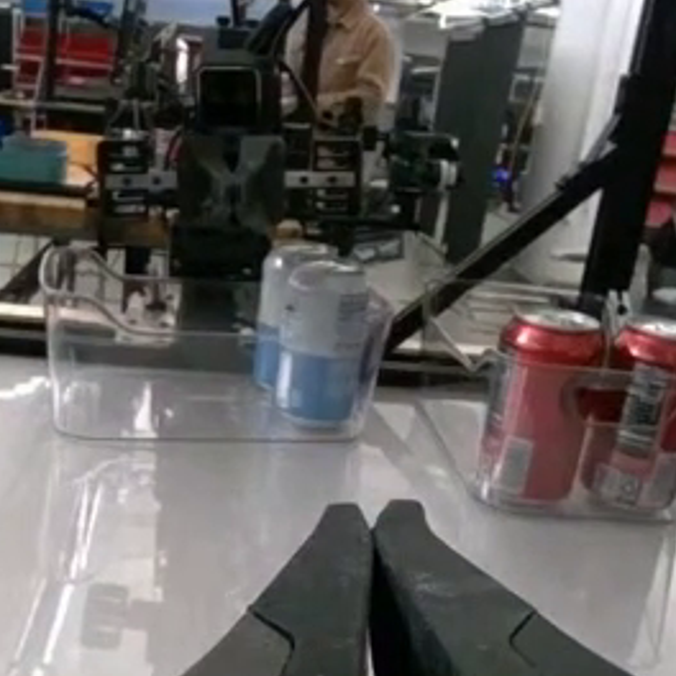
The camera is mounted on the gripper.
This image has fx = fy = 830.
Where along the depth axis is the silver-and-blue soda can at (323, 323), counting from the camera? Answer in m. 0.625 meters
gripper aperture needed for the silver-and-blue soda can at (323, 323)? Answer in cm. 6.5 centimeters
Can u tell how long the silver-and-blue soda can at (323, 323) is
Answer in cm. 13.0 centimeters
